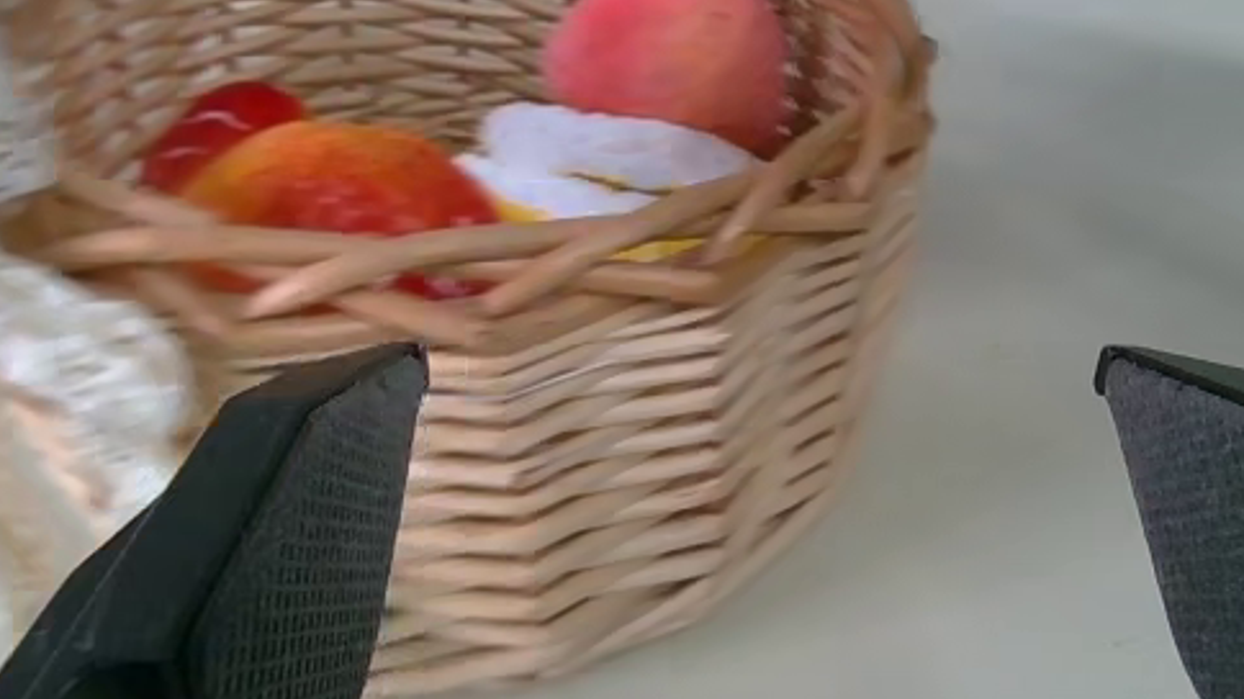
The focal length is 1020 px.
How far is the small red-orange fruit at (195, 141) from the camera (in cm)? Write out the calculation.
Physical size ≈ 4.1 cm
Edge pixels: (142, 176), (276, 89)
Size in the image = sqrt((276 - 142)^2 + (176 - 89)^2) = 160 px
Depth = focal length * physical size / size in the image = 1020 * 4.1 / 160 = 26.1 cm
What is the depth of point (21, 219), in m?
0.14
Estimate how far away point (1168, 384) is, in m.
0.09
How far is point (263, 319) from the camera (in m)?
0.14
